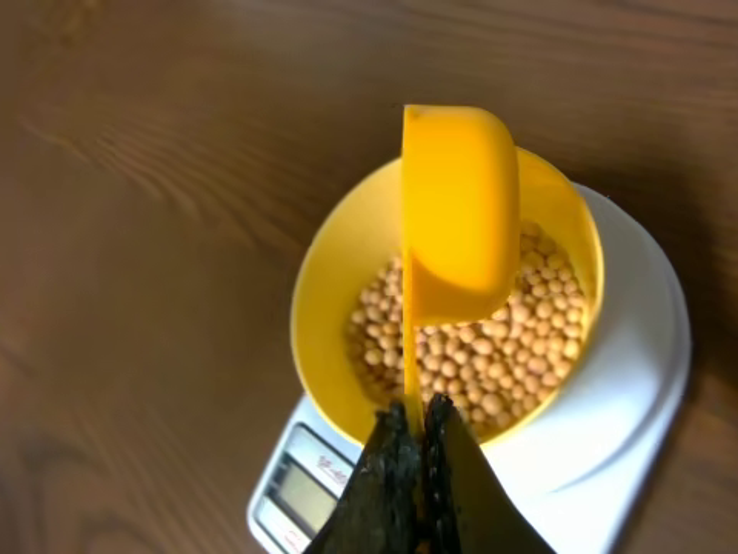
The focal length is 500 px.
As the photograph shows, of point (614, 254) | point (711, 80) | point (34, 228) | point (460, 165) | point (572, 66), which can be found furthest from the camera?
point (34, 228)

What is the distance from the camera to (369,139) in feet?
1.13

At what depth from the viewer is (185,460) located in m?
0.32

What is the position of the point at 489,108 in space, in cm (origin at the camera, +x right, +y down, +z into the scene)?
(7.4, -10.3, 30.0)

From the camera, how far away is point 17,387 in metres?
0.45

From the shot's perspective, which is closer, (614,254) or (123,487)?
(614,254)

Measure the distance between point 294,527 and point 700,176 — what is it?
253 mm

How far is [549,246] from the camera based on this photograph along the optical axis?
7.71 inches

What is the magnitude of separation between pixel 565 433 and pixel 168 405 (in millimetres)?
267

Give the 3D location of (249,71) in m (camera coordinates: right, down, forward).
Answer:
(-0.107, -0.186, 0.458)

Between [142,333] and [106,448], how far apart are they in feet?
0.27

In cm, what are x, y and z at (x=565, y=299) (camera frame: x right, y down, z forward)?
(7.5, 0.9, 18.6)

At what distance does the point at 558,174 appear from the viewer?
0.524 ft

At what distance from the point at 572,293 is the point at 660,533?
9.6 cm

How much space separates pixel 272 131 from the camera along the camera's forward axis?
1.326 ft

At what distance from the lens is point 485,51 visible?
1.051 feet

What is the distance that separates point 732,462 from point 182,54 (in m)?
0.58

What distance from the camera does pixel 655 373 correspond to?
0.17 meters

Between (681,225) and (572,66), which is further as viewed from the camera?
(572,66)

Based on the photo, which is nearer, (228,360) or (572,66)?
(572,66)

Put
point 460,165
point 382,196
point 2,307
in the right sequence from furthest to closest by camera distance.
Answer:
point 2,307 > point 382,196 > point 460,165

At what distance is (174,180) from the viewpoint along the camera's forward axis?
449mm

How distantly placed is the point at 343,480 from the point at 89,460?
0.746 ft
